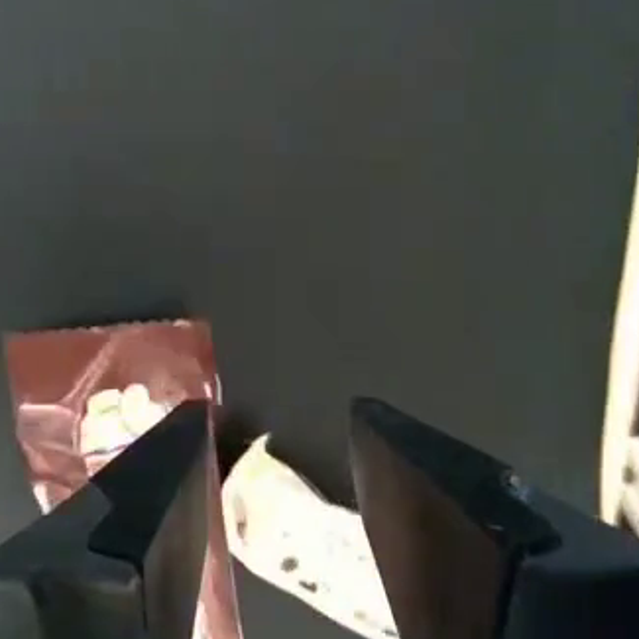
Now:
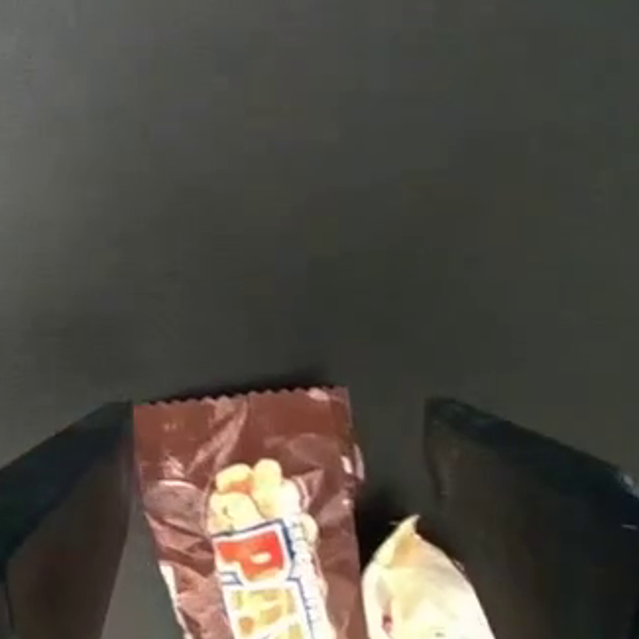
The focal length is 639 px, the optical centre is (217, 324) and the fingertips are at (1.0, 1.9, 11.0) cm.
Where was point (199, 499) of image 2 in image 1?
[73, 422]
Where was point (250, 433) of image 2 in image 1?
[119, 362]
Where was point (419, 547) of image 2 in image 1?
[268, 462]
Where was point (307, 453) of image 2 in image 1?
[172, 380]
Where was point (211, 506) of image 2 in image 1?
[84, 428]
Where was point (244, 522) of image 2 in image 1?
[115, 441]
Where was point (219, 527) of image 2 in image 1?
[91, 447]
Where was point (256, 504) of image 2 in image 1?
[126, 425]
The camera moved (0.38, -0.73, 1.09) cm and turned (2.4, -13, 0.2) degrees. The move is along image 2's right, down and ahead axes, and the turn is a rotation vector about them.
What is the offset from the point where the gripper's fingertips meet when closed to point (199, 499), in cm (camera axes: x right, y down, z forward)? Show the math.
Same point in image 1: (73, 422)
Lens distortion: small
Corrected for the turn = (73, 422) rotated by (-2.4, 13, -0.2) degrees = (220, 447)
Shift in y = 447 - 499 = -52 px
Pixels from centre = 447 - 324 = 123 px
Depth = (focal length * move down - pixels from centre * move ahead) / shift = (639 * (-0.73) - 123 * 1.09) / (-52) = (-466.47 - 134.07) / (-52) = -600.54 / (-52) = 11.5 cm
Right of the camera = (x - centre x) * depth / focal length = (199 - 217) * 11.5 / 639 = -0.3 cm
Down from the camera = (y - centre y) * depth / focal length = (499 - 324) * 11.5 / 639 = 3.1 cm
Offset = (right, down, depth) - fingertips = (-0.3, 3.1, 11.5) - (1.0, 1.9, 11.0) = (-1.3, 1.2, 0.5) cm
Between the fingers? maybe
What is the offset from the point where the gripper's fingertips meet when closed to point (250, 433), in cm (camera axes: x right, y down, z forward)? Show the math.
Same point in image 1: (119, 362)
Lens distortion: small
Corrected for the turn = (119, 362) rotated by (-2.4, 13, -0.2) degrees = (265, 389)
Shift in y = 389 - 433 = -44 px
Pixels from centre = 389 - 324 = 65 px
Depth = (focal length * move down - pixels from centre * move ahead) / shift = (639 * (-0.73) - 65 * 1.09) / (-44) = (-466.47 - 70.85) / (-44) = -537.32 / (-44) = 12.2 cm
Right of the camera = (x - centre x) * depth / focal length = (250 - 217) * 12.2 / 639 = 0.6 cm
Down from the camera = (y - centre y) * depth / focal length = (433 - 324) * 12.2 / 639 = 2.1 cm
Offset = (right, down, depth) - fingertips = (0.6, 2.1, 12.2) - (1.0, 1.9, 11.0) = (-0.4, 0.2, 1.2) cm
Between the fingers? maybe
